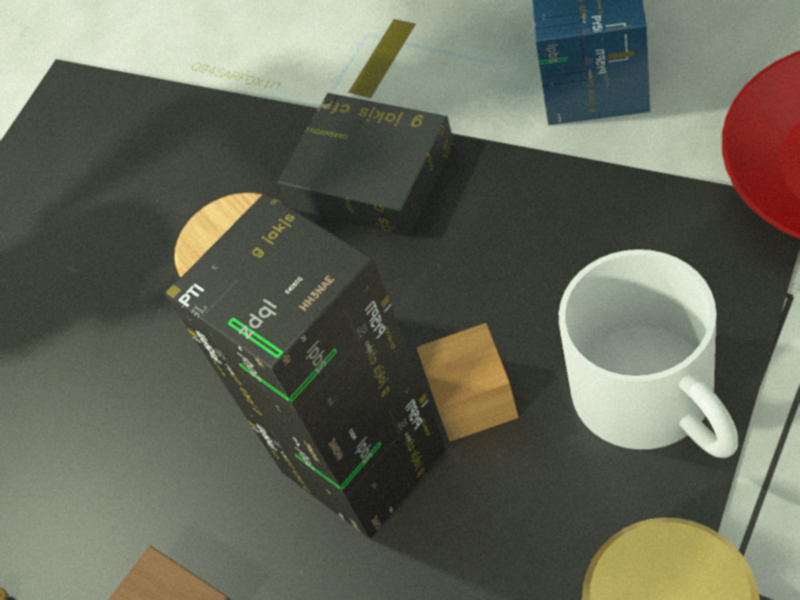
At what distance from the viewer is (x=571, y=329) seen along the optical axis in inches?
26.61

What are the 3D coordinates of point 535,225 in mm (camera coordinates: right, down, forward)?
(85, -47, 779)

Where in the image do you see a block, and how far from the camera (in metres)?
[468,382], 0.681 metres

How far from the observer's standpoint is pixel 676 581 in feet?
1.987

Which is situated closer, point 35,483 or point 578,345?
point 578,345

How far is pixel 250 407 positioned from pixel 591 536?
0.196 m

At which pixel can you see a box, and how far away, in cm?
(313, 360), 54.9 cm

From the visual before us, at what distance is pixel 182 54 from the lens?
0.930 m

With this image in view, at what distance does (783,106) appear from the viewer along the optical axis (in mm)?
779

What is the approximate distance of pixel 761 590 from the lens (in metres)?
0.632

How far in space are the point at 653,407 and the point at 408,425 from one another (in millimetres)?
128

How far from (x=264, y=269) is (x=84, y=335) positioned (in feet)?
0.949

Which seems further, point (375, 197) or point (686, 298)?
point (375, 197)

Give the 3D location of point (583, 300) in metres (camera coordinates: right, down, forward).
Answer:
(0.100, 0.000, 0.676)

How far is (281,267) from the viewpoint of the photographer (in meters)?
0.554

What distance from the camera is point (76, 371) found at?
2.588 feet

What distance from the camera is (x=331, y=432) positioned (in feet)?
1.947

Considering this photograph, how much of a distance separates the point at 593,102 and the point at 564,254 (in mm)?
111
